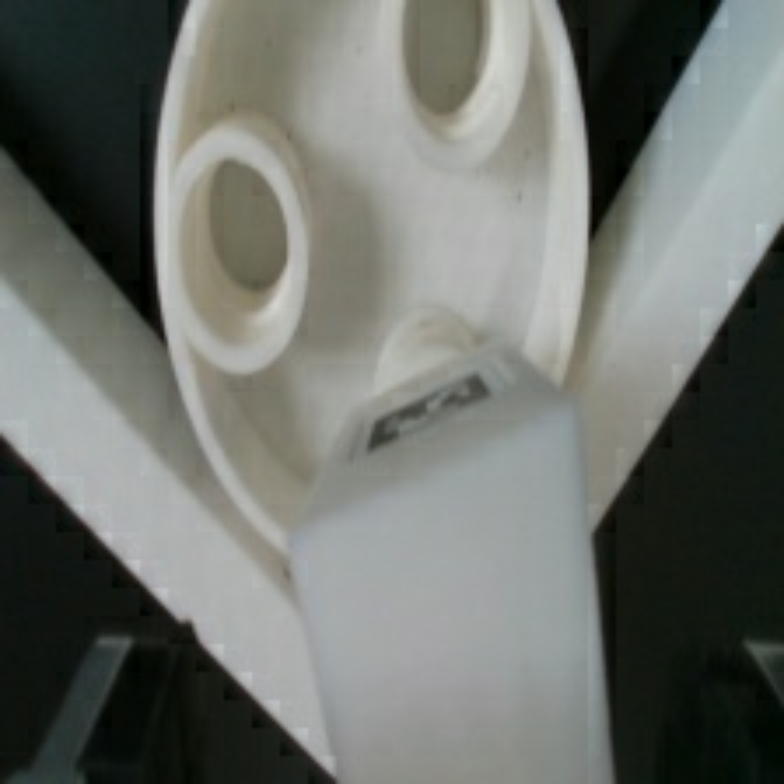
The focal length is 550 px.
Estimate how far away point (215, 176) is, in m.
0.151
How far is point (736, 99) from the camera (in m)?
0.135
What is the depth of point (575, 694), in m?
0.075
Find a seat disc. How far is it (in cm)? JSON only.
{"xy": [323, 246], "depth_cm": 15.8}
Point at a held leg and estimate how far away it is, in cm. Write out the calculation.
Pixel: (456, 596)
Edges: (296, 582), (593, 559)
Apparent span = √((593 - 296)² + (582 - 559)²) = 298 px
True span ≈ 3.8 cm
Depth = focal length × true span / apparent span = 550 × 3.8 / 298 = 7.0 cm
